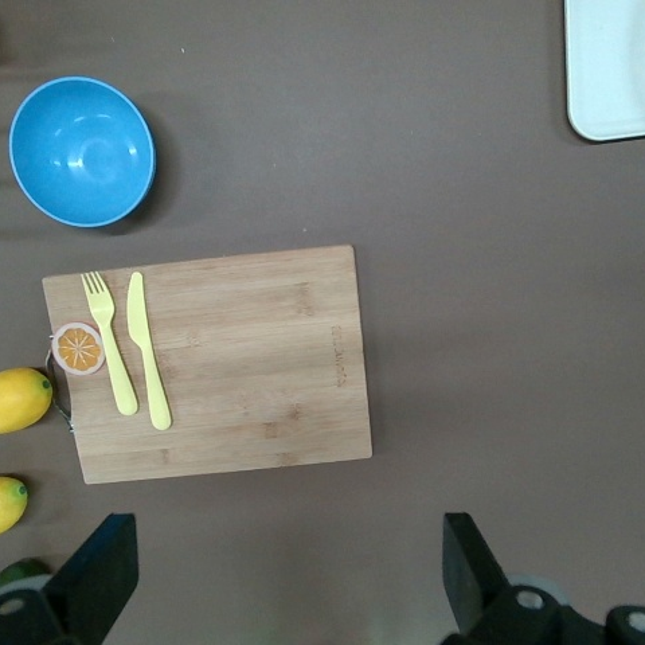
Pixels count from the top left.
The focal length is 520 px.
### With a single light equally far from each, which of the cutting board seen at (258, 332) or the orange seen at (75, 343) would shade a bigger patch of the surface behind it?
the cutting board

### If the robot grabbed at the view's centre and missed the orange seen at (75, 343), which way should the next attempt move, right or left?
left

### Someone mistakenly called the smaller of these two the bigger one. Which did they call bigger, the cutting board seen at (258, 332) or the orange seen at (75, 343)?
the orange

